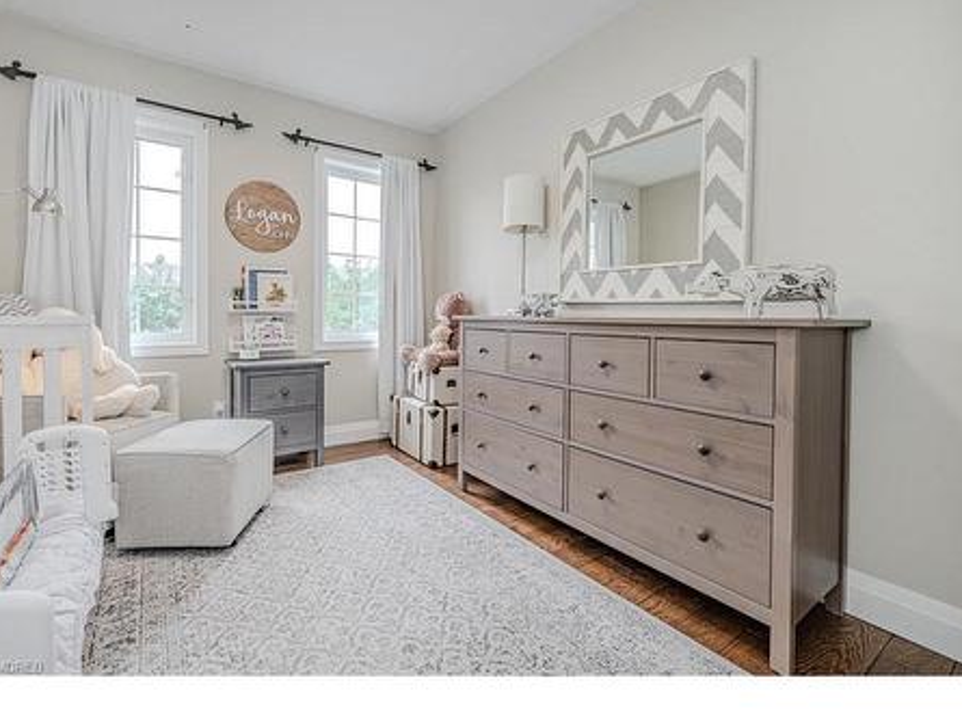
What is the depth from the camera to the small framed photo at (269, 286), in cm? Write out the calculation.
Edges: (245, 288), (292, 288)
Physical size across the view ≈ 32.3 cm
Size in the image = 292 − 245 = 47 px
Focal length ≈ 450 px
Distance from the camera = focal length × physical size ÷ size in the image = 450 × 32.3 ÷ 47 = 309.3 cm
